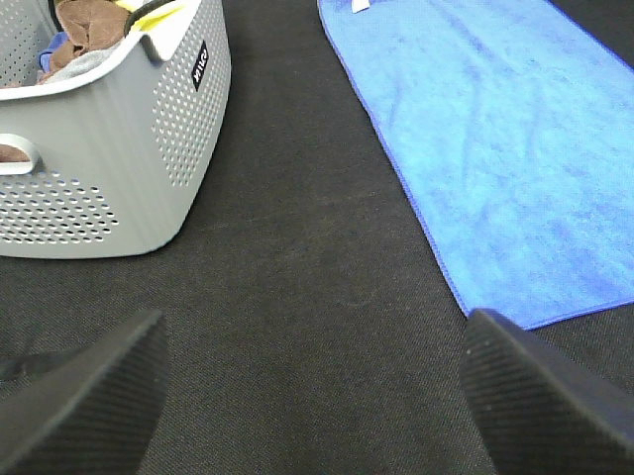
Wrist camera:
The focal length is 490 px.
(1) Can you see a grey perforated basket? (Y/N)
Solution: Y.
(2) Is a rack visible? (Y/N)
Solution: N.
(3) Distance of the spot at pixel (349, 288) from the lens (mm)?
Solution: 420 mm.
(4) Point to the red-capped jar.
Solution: Not found.
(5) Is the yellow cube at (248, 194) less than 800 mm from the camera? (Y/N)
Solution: No yellow cube visible.
